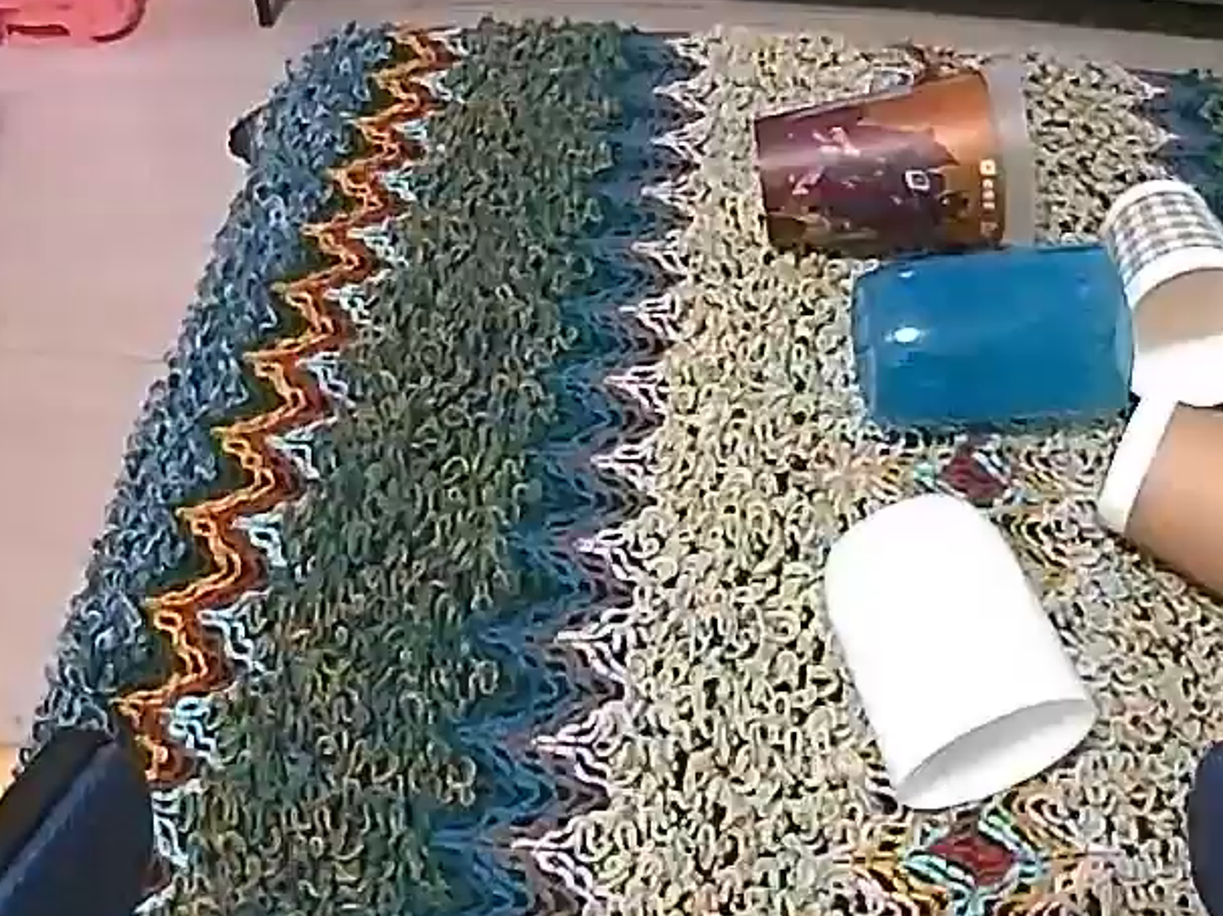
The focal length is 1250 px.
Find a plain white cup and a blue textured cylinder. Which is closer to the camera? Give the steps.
Plain white cup: at (953, 654), depth: about 35.7 cm
Blue textured cylinder: at (1019, 334), depth: about 44.8 cm
Compare the depths: 35.7 < 44.8
Closer to the camera: plain white cup
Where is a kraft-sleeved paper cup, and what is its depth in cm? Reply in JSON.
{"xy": [1221, 498], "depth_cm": 39.2}
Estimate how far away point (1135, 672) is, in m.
0.407
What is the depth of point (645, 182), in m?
0.576
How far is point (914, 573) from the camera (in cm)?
37.9
